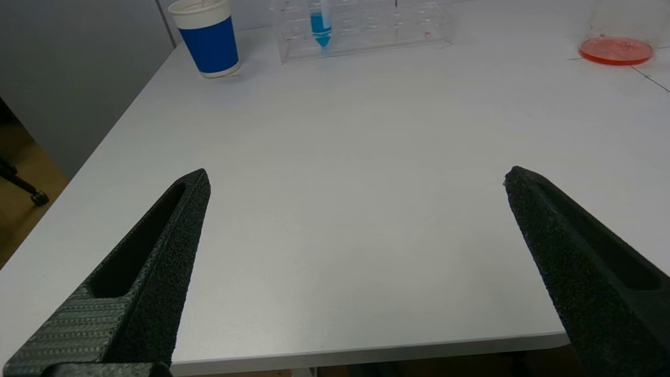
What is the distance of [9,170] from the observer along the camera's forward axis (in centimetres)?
163.4

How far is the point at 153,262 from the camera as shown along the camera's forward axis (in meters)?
0.08

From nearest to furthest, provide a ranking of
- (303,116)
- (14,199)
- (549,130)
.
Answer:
(549,130) < (303,116) < (14,199)

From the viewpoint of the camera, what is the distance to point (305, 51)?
1.748 feet

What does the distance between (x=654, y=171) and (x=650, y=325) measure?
0.956 feet

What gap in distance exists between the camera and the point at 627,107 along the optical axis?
347mm

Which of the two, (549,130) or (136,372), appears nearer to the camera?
(136,372)

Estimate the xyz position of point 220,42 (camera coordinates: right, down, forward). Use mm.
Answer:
(-148, -190, 486)

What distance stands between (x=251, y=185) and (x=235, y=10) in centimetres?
46.4

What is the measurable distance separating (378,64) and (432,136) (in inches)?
6.70

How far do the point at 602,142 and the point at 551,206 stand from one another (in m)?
0.28

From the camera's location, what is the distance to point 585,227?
91 mm

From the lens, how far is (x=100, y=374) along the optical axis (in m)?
0.06

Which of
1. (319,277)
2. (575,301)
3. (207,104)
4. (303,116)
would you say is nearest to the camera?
(575,301)

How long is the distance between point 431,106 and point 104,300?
1.200 ft

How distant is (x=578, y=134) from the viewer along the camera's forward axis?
0.33 meters

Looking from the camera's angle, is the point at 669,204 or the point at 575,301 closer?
the point at 575,301

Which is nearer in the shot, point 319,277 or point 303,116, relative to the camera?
point 319,277

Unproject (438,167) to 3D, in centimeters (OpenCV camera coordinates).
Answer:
(8.8, -1.8, 32.0)

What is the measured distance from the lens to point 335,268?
0.26 meters

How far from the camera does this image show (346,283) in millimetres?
250

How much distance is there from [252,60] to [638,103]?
462 millimetres

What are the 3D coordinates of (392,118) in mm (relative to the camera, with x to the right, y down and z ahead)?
(58, -72, 386)
